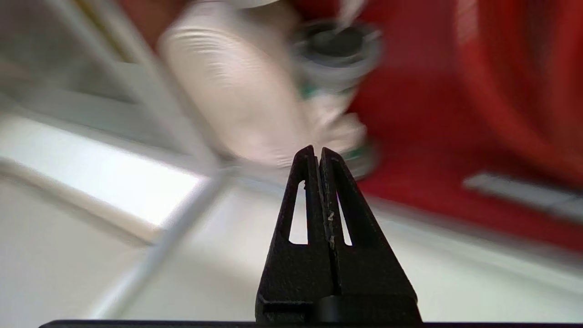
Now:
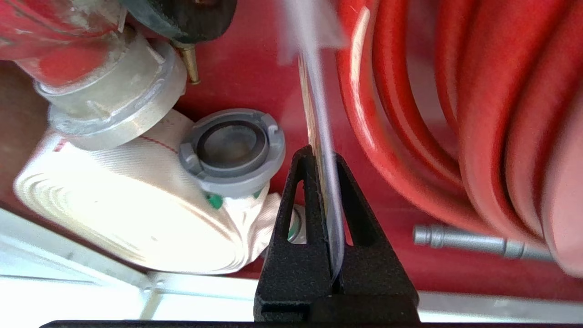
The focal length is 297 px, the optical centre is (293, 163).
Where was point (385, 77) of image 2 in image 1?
out of view
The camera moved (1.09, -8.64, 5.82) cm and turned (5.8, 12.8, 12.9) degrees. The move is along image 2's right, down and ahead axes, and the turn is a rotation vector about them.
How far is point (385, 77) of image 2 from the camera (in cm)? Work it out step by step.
In image 1: out of view, so can't triangulate
Estimated depth ≈ 17.9 cm
